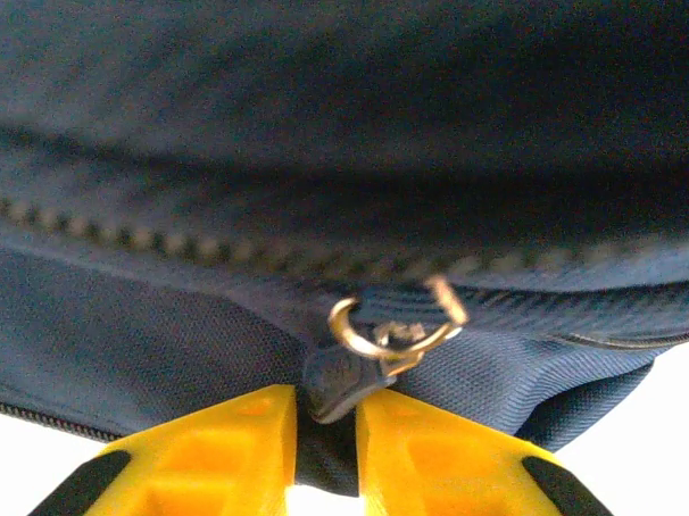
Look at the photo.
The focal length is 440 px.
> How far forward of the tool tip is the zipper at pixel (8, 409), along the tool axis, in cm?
1.0
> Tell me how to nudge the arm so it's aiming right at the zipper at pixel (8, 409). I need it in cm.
8.2 left and 1.3 down
